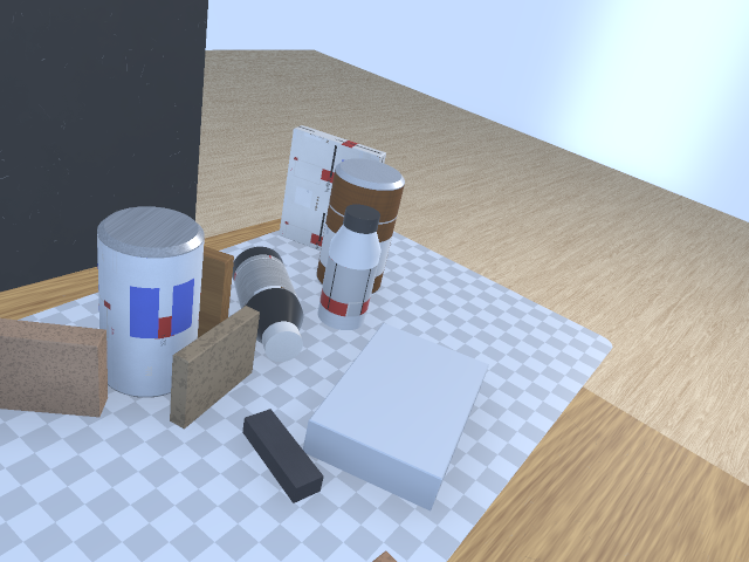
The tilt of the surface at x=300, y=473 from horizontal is 0°.
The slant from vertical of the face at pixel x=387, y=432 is 90°.
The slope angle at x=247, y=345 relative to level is 90°.
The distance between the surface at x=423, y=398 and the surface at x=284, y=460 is 11 centimeters.
